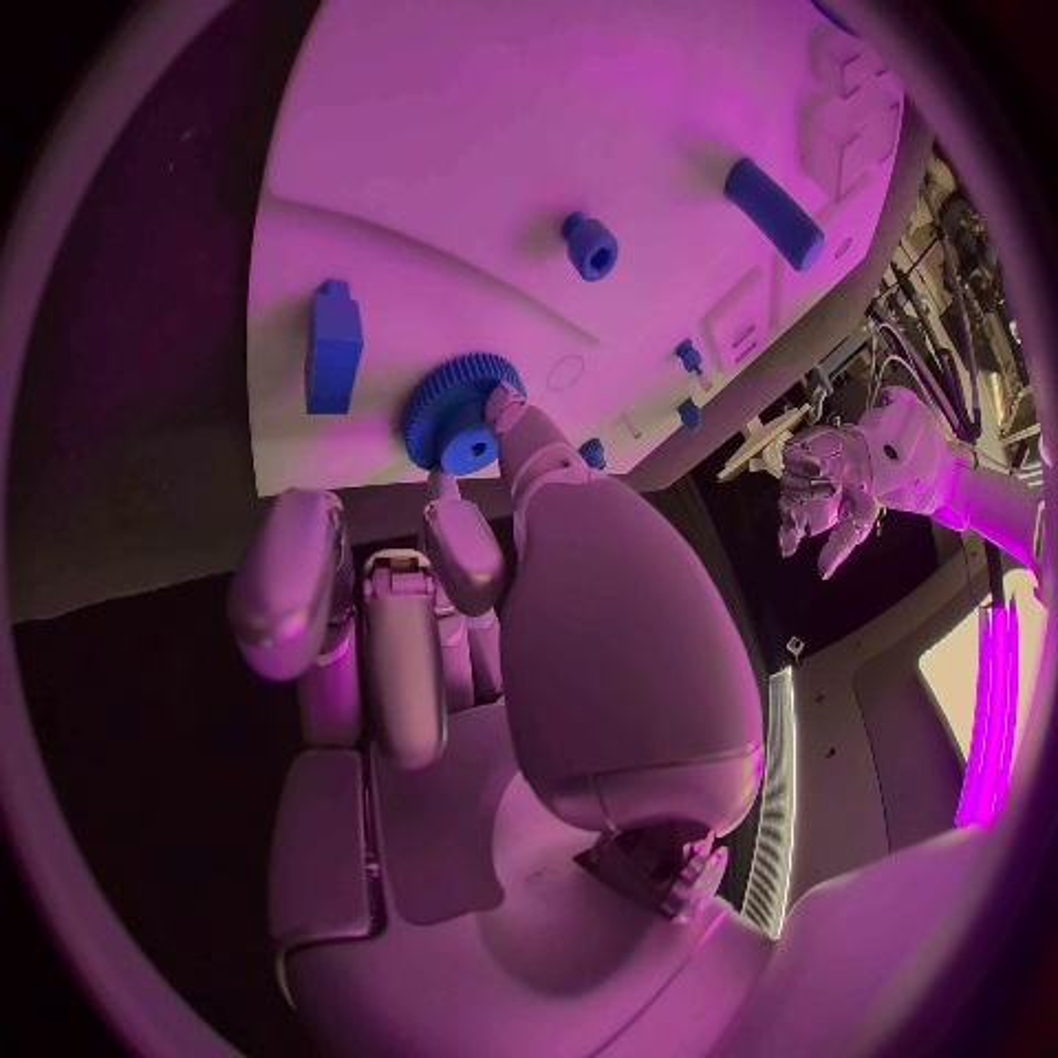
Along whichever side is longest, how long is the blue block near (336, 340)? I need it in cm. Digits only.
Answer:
3.1
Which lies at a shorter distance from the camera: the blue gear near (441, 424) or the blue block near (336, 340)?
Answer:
blue block
